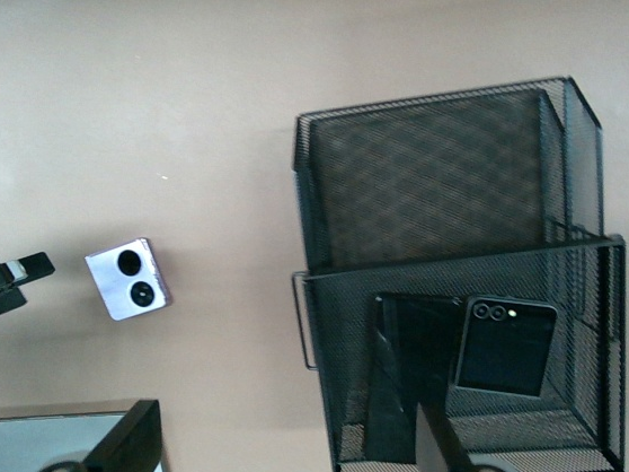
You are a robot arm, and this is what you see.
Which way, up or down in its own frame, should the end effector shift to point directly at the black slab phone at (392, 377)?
down

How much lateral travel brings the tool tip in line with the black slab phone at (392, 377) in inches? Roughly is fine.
3 inches right

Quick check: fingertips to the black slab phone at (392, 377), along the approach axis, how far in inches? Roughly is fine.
8 inches

